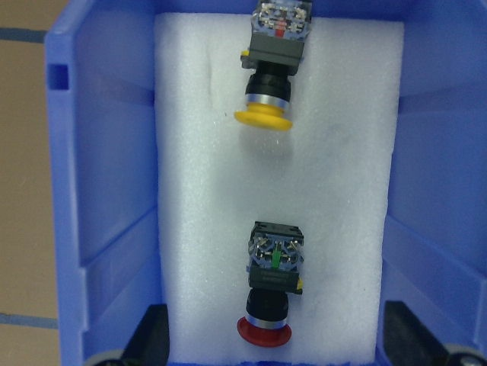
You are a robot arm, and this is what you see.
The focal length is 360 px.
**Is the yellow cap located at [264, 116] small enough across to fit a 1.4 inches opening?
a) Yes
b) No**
a)

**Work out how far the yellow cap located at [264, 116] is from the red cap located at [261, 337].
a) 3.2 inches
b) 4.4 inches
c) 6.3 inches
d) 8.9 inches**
c)

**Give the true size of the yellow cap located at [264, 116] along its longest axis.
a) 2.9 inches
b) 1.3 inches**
b)

